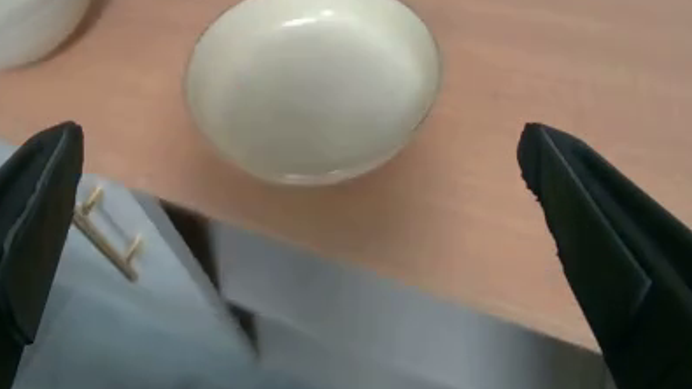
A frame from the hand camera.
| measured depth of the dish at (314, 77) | 13 inches |
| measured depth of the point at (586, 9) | 14 inches |
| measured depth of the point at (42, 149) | 4 inches |
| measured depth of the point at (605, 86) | 13 inches |
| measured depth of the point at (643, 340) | 4 inches |
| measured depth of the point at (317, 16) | 14 inches |
